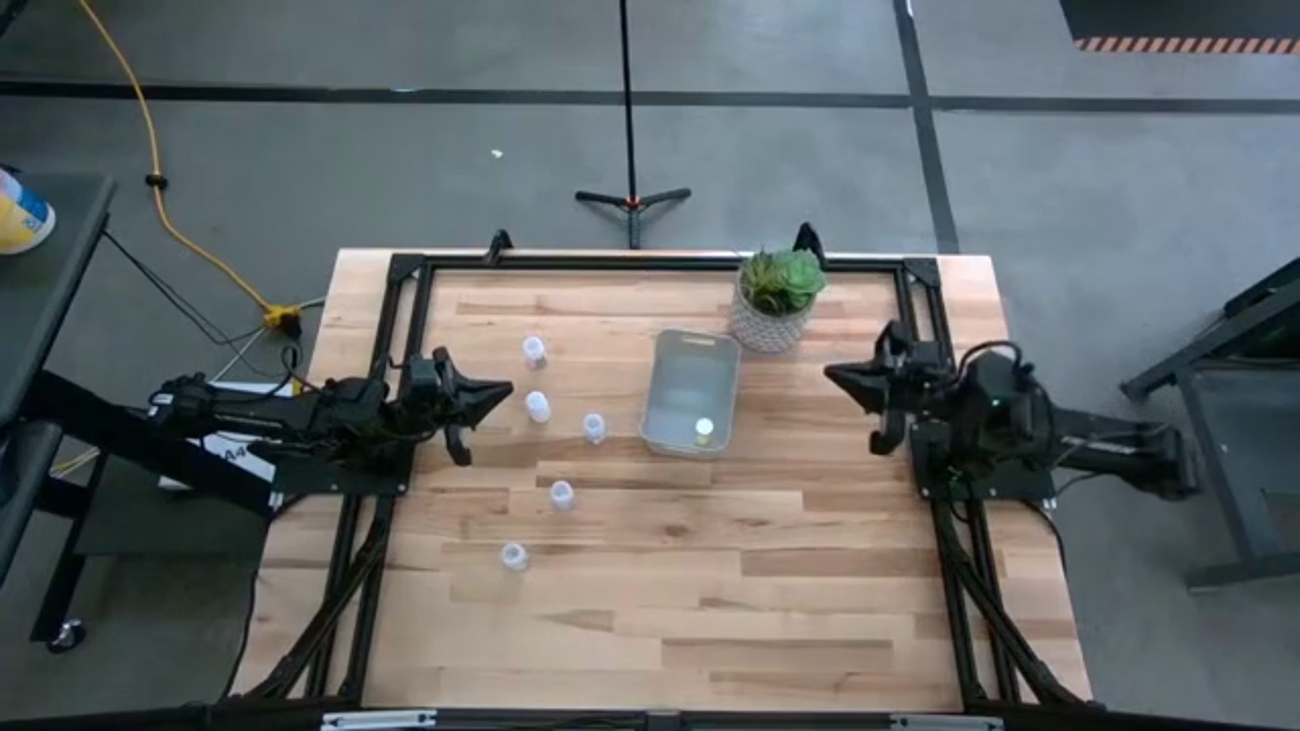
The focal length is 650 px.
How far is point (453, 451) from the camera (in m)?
0.816
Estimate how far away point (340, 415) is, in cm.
77.2
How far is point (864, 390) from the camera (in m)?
0.848
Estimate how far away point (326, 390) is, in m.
0.787
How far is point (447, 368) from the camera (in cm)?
92.8
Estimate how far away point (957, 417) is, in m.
0.826
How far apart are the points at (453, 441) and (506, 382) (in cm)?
12.4
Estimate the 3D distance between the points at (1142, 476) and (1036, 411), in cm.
19.2
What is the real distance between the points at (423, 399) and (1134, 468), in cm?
94.8
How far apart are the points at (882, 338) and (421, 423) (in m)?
0.641
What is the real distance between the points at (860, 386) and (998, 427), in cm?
17.2
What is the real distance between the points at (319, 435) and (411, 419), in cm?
11.7
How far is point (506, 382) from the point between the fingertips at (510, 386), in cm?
0.8
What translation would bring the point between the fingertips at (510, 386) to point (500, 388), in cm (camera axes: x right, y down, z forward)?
-1.5, 0.3, 0.3
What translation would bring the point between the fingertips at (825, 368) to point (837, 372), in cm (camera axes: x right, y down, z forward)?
1.3, 0.5, -1.1
